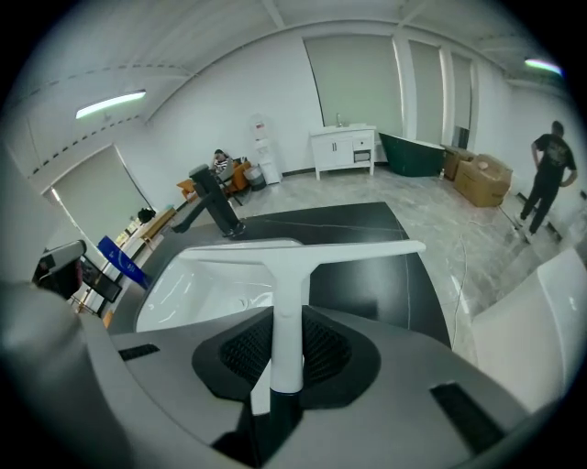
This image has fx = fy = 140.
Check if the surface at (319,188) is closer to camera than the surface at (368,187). No
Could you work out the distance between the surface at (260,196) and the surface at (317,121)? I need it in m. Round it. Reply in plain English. Straight-line distance, the surface at (260,196) to the surface at (317,121): 1.7 metres.
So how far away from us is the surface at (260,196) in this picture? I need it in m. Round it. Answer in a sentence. Judging by eye, the surface at (260,196) is 2.3 metres from the camera.
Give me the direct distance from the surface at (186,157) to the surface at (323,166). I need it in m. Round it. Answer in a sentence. Going straight from the surface at (186,157) to the surface at (323,166) covers 3.2 metres.
